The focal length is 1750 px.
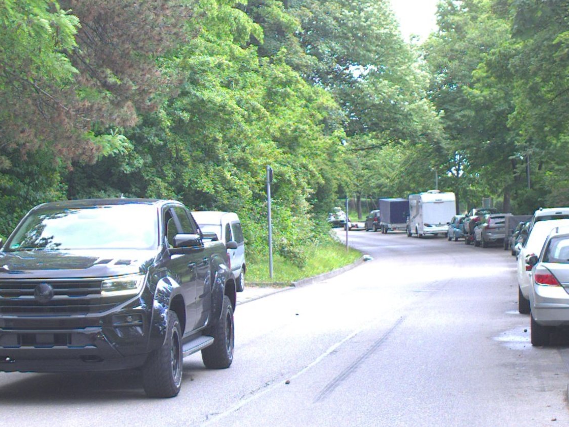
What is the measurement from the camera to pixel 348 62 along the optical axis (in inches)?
2963

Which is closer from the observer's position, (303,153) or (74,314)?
(74,314)

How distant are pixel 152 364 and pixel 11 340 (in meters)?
1.25

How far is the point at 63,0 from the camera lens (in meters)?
26.4

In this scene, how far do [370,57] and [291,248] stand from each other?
96.1 feet

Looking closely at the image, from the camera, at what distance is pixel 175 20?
29.6 meters

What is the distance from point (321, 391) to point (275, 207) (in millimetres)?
32237

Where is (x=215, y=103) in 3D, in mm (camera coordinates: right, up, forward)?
(-1746, 2755, 44115)

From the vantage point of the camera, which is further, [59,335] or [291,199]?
[291,199]

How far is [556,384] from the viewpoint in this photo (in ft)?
53.9

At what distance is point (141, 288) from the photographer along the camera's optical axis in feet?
50.1

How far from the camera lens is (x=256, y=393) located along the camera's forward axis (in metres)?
16.0

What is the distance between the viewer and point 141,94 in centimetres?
3157

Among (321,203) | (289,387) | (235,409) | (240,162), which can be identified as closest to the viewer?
(235,409)

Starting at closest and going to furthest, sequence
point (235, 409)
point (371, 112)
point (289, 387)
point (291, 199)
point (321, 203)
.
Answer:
point (235, 409) → point (289, 387) → point (291, 199) → point (321, 203) → point (371, 112)

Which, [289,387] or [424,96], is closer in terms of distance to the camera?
[289,387]

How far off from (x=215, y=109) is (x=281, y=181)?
373 centimetres

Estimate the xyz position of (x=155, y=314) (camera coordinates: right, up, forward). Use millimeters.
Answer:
(-1126, -872, 15146)

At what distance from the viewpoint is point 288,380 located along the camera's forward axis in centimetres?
1731

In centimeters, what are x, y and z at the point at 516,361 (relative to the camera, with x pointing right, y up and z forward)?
(252, -160, 1910)

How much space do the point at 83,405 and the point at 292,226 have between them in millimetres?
34872

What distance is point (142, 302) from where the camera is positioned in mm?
15291

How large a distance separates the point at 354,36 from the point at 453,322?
51.7 m
